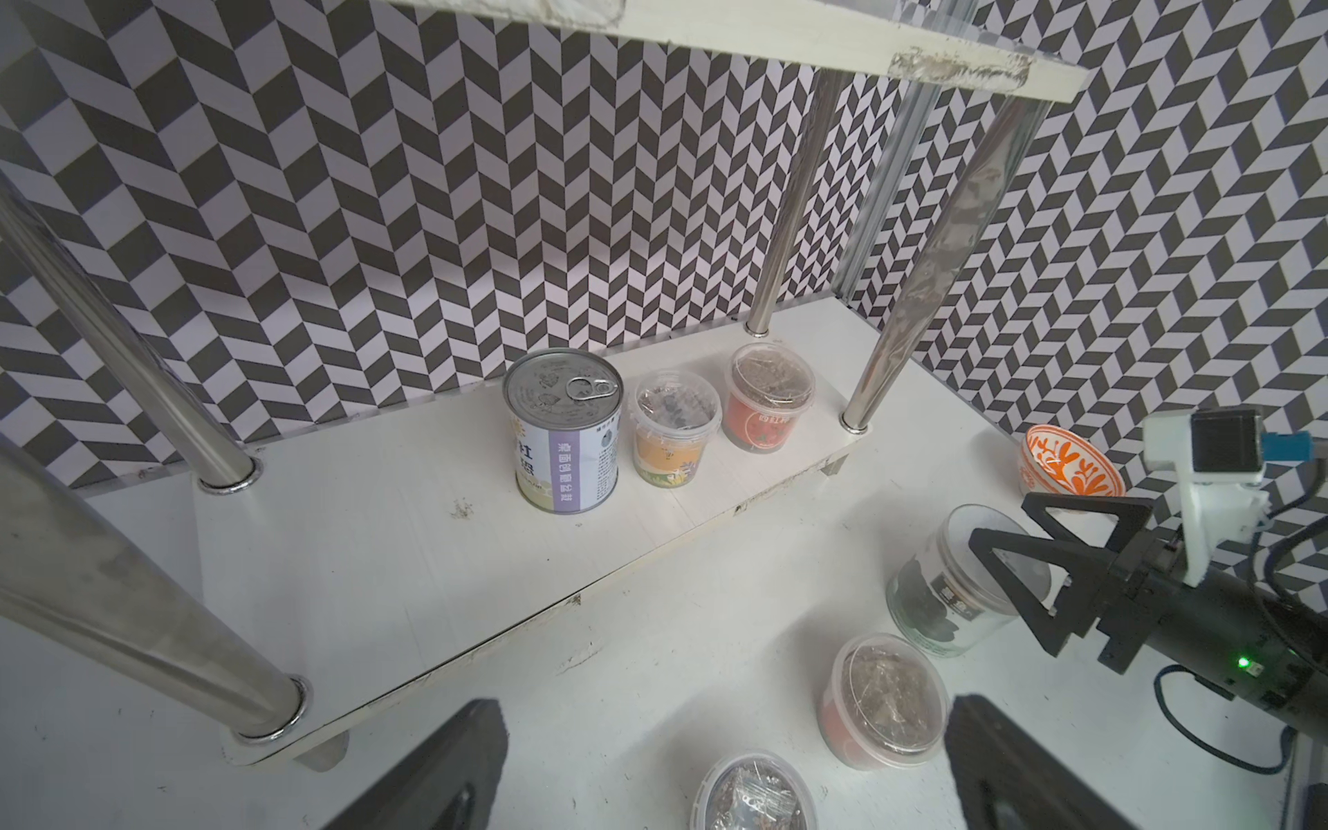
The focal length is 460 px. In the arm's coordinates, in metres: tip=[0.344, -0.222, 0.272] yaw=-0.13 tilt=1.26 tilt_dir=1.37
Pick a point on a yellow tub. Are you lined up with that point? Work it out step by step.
Yellow tub: at (674, 428)
Spot straight below the gripper: below the picture
Gap right in the picture: about 0.006 m
Gap up in the picture: about 0.210 m
Picture right, in the arm's axes = (cos(yaw), sin(yaw)) = (cos(-0.13), sin(-0.13)) = (0.992, -0.130)
Picture up, in the arm's axes = (-sin(yaw), cos(yaw)) = (0.130, 0.992)
Move = gap right * picture right + gap up * picture up = 0.006 * (0.992, -0.130) + 0.210 * (0.130, 0.992) = (0.033, 0.208) m
Target = tip + move = (0.344, -0.222) + (0.033, 0.208) = (0.377, -0.014) m
Distance to move = sqrt(0.033^2 + 0.208^2) = 0.211 m
Lined up (within 0.02 m)? 0.211 >= 0.02, so no
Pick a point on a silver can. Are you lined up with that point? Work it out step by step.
Silver can: at (562, 431)
Spot straight below the gripper: below the picture
Gap right in the picture: about -0.065 m
Gap up in the picture: about 0.174 m
Picture right, in the arm's axes = (cos(yaw), sin(yaw)) = (cos(-0.13), sin(-0.13)) = (0.992, -0.130)
Picture up, in the arm's axes = (-sin(yaw), cos(yaw)) = (0.130, 0.992)
Move = gap right * picture right + gap up * picture up = -0.065 * (0.992, -0.130) + 0.174 * (0.130, 0.992) = (-0.042, 0.181) m
Target = tip + move = (0.344, -0.222) + (-0.042, 0.181) = (0.302, -0.041) m
Distance to move = sqrt((-0.042)^2 + 0.181^2) = 0.186 m
Lined up (within 0.02 m)? 0.186 >= 0.02, so no
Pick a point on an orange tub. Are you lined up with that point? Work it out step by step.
Orange tub: at (768, 395)
Spot straight below the gripper: below the picture
Gap right in the picture: about 0.080 m
Gap up in the picture: about 0.260 m
Picture right, in the arm's axes = (cos(yaw), sin(yaw)) = (cos(-0.13), sin(-0.13)) = (0.992, -0.130)
Picture up, in the arm's axes = (-sin(yaw), cos(yaw)) = (0.130, 0.992)
Move = gap right * picture right + gap up * picture up = 0.080 * (0.992, -0.130) + 0.260 * (0.130, 0.992) = (0.113, 0.248) m
Target = tip + move = (0.344, -0.222) + (0.113, 0.248) = (0.457, 0.026) m
Distance to move = sqrt(0.113^2 + 0.248^2) = 0.273 m
Lined up (within 0.02 m)? 0.273 >= 0.02, so no
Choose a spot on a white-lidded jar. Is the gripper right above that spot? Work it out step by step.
White-lidded jar: at (955, 582)
Spot straight below the gripper: below the picture
Gap right in the picture: about 0.228 m
Gap up in the picture: about 0.148 m
Picture right, in the arm's axes = (cos(yaw), sin(yaw)) = (cos(-0.13), sin(-0.13)) = (0.992, -0.130)
Picture up, in the arm's axes = (-sin(yaw), cos(yaw)) = (0.130, 0.992)
Move = gap right * picture right + gap up * picture up = 0.228 * (0.992, -0.130) + 0.148 * (0.130, 0.992) = (0.245, 0.117) m
Target = tip + move = (0.344, -0.222) + (0.245, 0.117) = (0.589, -0.105) m
Distance to move = sqrt(0.245^2 + 0.117^2) = 0.272 m
Lined up (within 0.02 m)? 0.272 >= 0.02, so no
